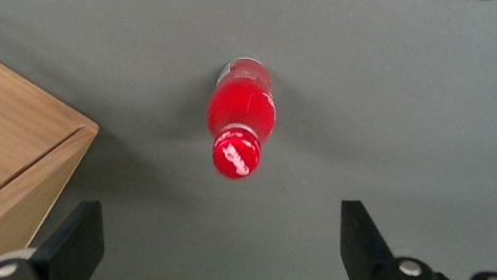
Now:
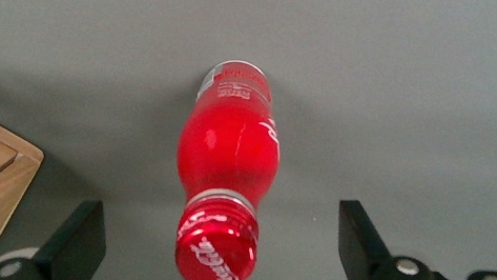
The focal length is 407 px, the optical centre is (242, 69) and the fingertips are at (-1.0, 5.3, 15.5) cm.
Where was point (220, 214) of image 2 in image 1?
[239, 133]
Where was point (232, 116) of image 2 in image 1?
[244, 88]
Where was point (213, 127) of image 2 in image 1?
[232, 94]
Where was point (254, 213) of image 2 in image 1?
[258, 140]
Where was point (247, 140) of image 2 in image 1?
[254, 101]
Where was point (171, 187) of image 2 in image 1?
[197, 156]
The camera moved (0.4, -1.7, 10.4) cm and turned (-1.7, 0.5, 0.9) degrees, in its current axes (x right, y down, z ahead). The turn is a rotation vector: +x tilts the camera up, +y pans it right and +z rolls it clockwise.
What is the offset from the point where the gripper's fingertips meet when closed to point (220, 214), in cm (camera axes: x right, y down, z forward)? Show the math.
Match in image 1: (239, 133)
Lens distortion: small
Without the rotation = (239, 133) rotated by (1.7, -0.5, -0.9) degrees = (236, 121)
Disparity in y = 121 - 214 = -93 px
Pixels from centre = 121 - 69 = 52 px
Depth = (focal length · move down - pixels from centre · move ahead) / disparity = (407 · (-1.7) - 52 · 10.4) / (-93) = (-691.9 - 540.8) / (-93) = -1232.7 / (-93) = 13.3 cm
Right of the camera = (x - centre x) · depth / focal length = (220 - 242) · 13.3 / 407 = -0.7 cm
Down from the camera = (y - centre y) · depth / focal length = (214 - 69) · 13.3 / 407 = 4.7 cm
From the fingertips = (right, down, depth) - fingertips = (-0.7, 4.7, 13.3) - (-1.0, 5.3, 15.5) = (0.3, -0.6, -2.2) cm
Between the fingers? yes
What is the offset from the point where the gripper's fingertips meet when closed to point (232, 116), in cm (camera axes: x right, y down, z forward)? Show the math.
Match in image 1: (244, 88)
Lens distortion: small
Without the rotation = (244, 88) rotated by (1.7, -0.5, -0.9) degrees = (241, 76)
Disparity in y = 76 - 116 = -40 px
Pixels from centre = 76 - 69 = 7 px
Depth = (focal length · move down - pixels from centre · move ahead) / disparity = (407 · (-1.7) - 7 · 10.4) / (-40) = (-691.9 - 72.8) / (-40) = -764.7 / (-40) = 19.1 cm
Right of the camera = (x - centre x) · depth / focal length = (232 - 242) · 19.1 / 407 = -0.5 cm
Down from the camera = (y - centre y) · depth / focal length = (116 - 69) · 19.1 / 407 = 2.2 cm
From the fingertips = (right, down, depth) - fingertips = (-0.5, 2.2, 19.1) - (-1.0, 5.3, 15.5) = (0.5, -3.1, 3.6) cm
Between the fingers? no
